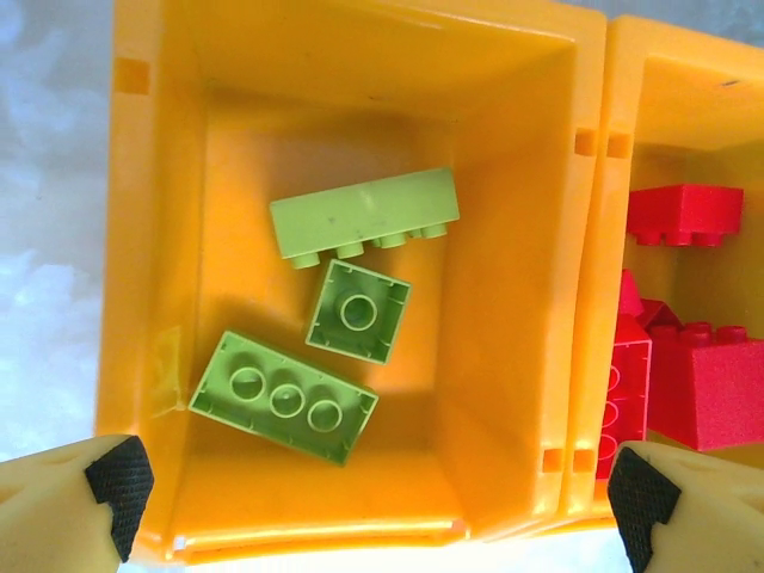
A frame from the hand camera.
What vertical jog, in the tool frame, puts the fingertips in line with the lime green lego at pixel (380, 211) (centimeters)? 3 cm up.
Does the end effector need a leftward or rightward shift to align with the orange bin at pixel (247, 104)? Left.
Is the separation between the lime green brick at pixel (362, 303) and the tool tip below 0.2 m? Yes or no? Yes.
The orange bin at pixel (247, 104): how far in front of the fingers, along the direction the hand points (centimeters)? 12 cm.
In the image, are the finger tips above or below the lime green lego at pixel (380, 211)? Below.
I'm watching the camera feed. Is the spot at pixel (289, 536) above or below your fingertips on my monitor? Below.
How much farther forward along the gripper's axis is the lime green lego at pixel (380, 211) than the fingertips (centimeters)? 8 cm.
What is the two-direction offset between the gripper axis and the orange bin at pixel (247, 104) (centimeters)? 5 cm left, then 6 cm up.
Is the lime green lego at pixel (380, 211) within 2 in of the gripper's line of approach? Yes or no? Yes.
